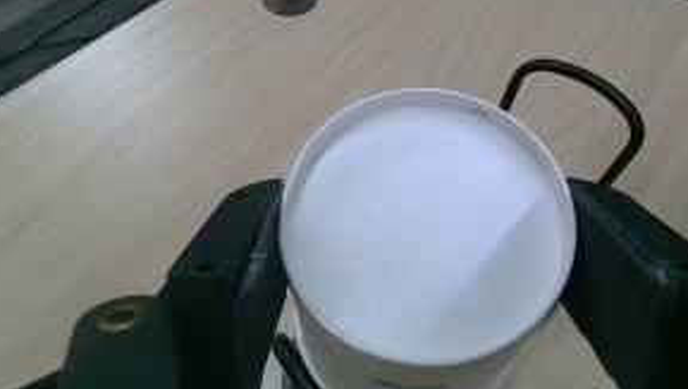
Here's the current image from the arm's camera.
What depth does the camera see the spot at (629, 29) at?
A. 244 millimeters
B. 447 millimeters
B. 447 millimeters
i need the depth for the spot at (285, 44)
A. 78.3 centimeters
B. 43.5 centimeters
B. 43.5 centimeters
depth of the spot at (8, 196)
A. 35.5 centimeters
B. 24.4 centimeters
A. 35.5 centimeters
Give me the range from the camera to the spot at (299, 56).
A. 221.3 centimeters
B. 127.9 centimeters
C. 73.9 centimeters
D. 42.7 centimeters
D. 42.7 centimeters
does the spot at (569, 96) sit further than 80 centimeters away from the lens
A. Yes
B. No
B. No
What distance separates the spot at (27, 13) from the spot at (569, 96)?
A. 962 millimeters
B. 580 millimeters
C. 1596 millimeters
C. 1596 millimeters
